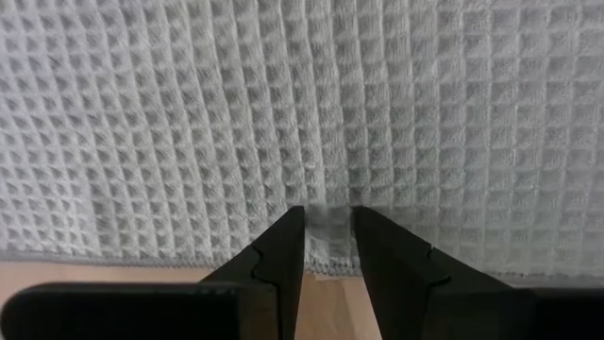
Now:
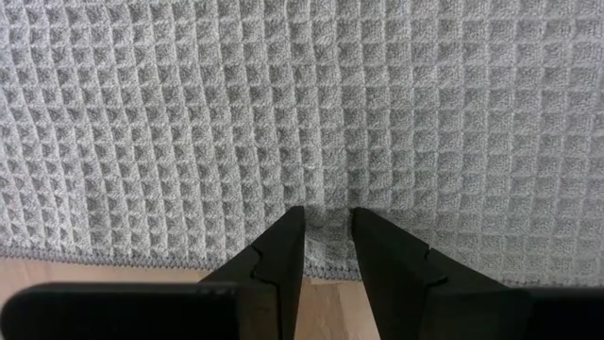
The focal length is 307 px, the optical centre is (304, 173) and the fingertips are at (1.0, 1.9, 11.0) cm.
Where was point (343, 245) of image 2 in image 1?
[346, 242]
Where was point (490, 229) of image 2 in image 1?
[494, 223]
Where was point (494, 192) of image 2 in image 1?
[498, 186]
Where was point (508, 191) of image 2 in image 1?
[511, 185]
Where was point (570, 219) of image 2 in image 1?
[576, 211]
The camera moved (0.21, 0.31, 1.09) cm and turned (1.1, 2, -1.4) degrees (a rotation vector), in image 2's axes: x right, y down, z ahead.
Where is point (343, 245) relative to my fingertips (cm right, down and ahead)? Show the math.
Match in image 1: (346, 242)
Lens distortion: small
With the camera's turn undone = (346, 242) rotated by (-1.1, -2, 1.4) degrees = (334, 249)
Shift in x = 334 − 343 = -9 px, too small to triangulate
Depth by eye ≈ 10.6 cm
Right of the camera = (x − centre x) × depth / focal length = (343 − 304) × 10.6 / 307 = 1.3 cm
Down from the camera = (y − centre y) × depth / focal length = (245 − 173) × 10.6 / 307 = 2.5 cm
Offset = (right, down, depth) − fingertips = (1.3, 2.5, 10.6) − (1.0, 1.9, 11.0) = (0.3, 0.6, -0.4) cm
Is that point where the fingertips would close? yes
